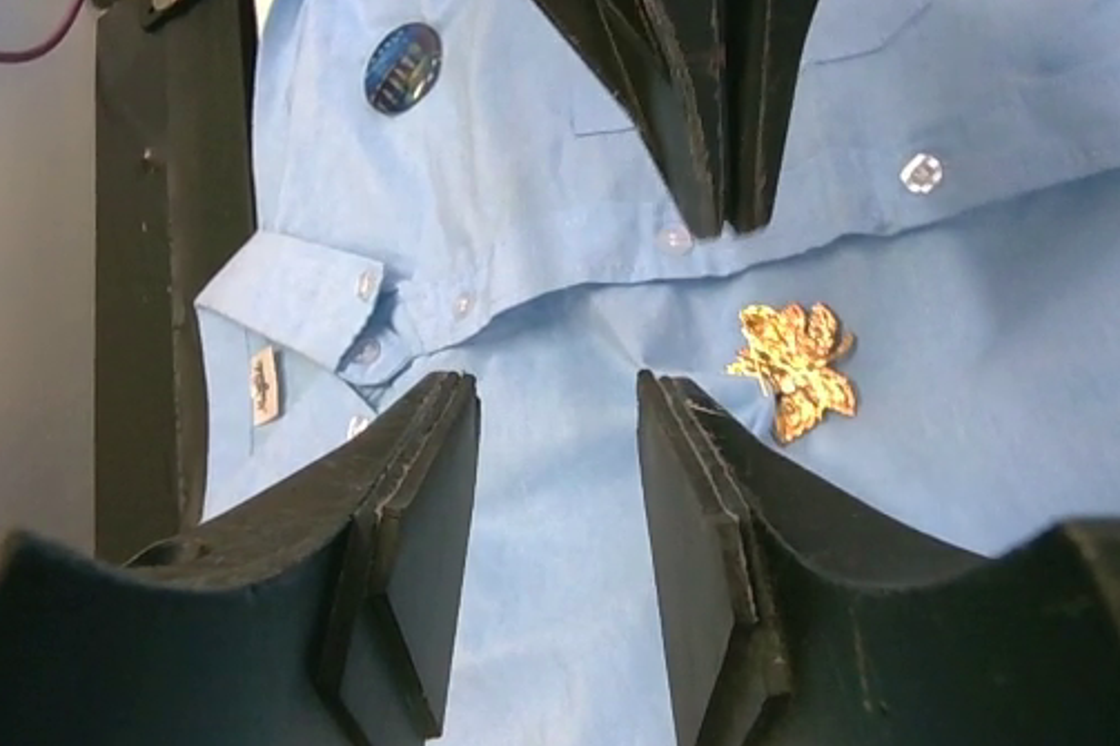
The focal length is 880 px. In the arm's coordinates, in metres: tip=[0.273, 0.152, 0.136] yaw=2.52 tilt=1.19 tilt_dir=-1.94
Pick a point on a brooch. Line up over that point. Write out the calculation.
Brooch: pixel (793, 344)
Going straight down, the gripper lands at: (777, 421)
Error right in the picture ≈ 0.006 m
Error up in the picture ≈ 0.023 m
Picture right, in the arm's axes = (cos(yaw), sin(yaw)) = (cos(2.52), sin(2.52)) = (-0.813, 0.582)
Picture up, in the arm's axes = (-sin(yaw), cos(yaw)) = (-0.582, -0.813)
Move = error right · picture right + error up · picture up = 0.006 · (-0.813, 0.582) + 0.023 · (-0.582, -0.813) = (-0.018, -0.015) m
Target = tip + move = (0.273, 0.152) + (-0.018, -0.015) = (0.255, 0.137) m
Distance to move = √((-0.018)² + (-0.015)²) = 0.023 m
Lined up already (within 0.02 m)? 0.023 ≥ 0.02, so no
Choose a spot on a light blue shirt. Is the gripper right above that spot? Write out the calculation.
Light blue shirt: pixel (1045, 21)
Going straight down, the gripper lands at: (777, 421)
Error right in the picture ≈ 0.083 m
Error up in the picture ≈ 0.110 m
Picture right, in the arm's axes = (cos(yaw), sin(yaw)) = (cos(2.52), sin(2.52)) = (-0.813, 0.582)
Picture up, in the arm's axes = (-sin(yaw), cos(yaw)) = (-0.582, -0.813)
Move = error right · picture right + error up · picture up = 0.083 · (-0.813, 0.582) + 0.110 · (-0.582, -0.813) = (-0.131, -0.041) m
Target = tip + move = (0.273, 0.152) + (-0.131, -0.041) = (0.142, 0.111) m
Distance to move = √((-0.131)² + (-0.041)²) = 0.137 m
Lined up (within 0.02 m)? 0.137 ≥ 0.02, so no
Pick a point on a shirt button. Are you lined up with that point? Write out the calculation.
Shirt button: pixel (922, 174)
Going straight down, the gripper lands at: (777, 421)
Error right in the picture ≈ 0.047 m
Error up in the picture ≈ 0.070 m
Picture right, in the arm's axes = (cos(yaw), sin(yaw)) = (cos(2.52), sin(2.52)) = (-0.813, 0.582)
Picture up, in the arm's axes = (-sin(yaw), cos(yaw)) = (-0.582, -0.813)
Move = error right · picture right + error up · picture up = 0.047 · (-0.813, 0.582) + 0.070 · (-0.582, -0.813) = (-0.079, -0.030) m
Target = tip + move = (0.273, 0.152) + (-0.079, -0.030) = (0.194, 0.122) m
Distance to move = √((-0.079)² + (-0.030)²) = 0.085 m
Lined up (within 0.02 m)? 0.085 ≥ 0.02, so no
